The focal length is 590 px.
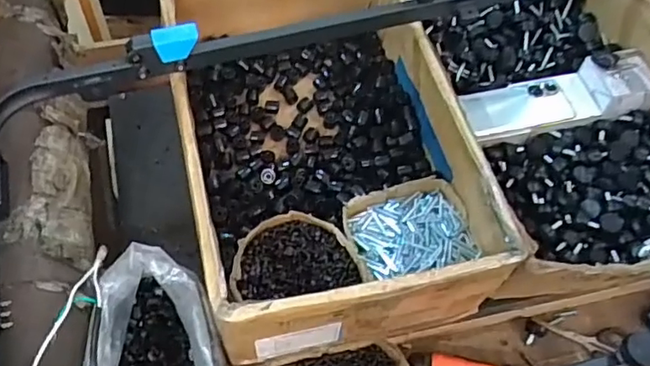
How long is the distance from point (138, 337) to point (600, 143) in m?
0.706

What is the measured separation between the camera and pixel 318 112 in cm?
94.1

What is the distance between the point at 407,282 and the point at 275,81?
0.457 meters

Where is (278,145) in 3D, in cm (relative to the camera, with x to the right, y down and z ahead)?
(-7.3, -5.8, 91.2)

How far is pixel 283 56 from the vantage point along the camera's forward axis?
0.973 metres

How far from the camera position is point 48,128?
671 millimetres

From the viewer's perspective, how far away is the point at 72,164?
26.99 inches

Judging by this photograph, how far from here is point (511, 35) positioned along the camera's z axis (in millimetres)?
1019

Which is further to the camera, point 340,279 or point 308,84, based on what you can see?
point 308,84

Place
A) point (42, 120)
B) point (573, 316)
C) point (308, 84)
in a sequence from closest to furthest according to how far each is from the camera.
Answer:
point (42, 120)
point (573, 316)
point (308, 84)

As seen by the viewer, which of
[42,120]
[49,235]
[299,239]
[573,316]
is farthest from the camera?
[573,316]

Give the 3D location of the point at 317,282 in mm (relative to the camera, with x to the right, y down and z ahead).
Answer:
(-10, 124, 738)

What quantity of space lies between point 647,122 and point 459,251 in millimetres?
382

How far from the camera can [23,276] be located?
0.591 meters

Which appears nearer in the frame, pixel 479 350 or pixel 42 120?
pixel 42 120

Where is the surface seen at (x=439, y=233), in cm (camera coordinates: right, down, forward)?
(14.7, 6.6, 77.8)

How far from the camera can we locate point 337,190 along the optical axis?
2.787 feet

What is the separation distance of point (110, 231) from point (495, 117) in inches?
23.81

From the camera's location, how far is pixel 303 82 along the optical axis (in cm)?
96.7

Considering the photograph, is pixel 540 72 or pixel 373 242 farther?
pixel 540 72

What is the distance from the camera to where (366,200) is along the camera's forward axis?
0.791 metres

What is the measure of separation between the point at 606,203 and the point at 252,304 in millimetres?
536

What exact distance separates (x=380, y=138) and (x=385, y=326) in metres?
0.298
